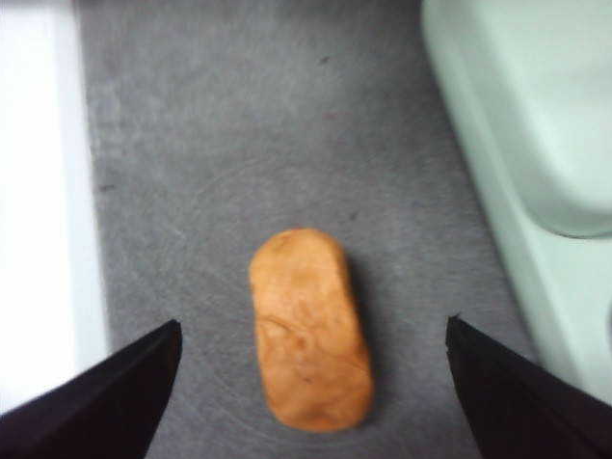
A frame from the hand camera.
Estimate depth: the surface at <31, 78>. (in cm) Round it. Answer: Maybe 28 centimetres.
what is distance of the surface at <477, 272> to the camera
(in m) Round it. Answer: About 0.24 metres from the camera.
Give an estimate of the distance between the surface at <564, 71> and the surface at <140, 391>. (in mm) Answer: I get 197 millimetres.
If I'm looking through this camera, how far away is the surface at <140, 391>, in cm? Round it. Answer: 10 centimetres or so.
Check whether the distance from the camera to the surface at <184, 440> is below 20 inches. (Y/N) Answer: Y
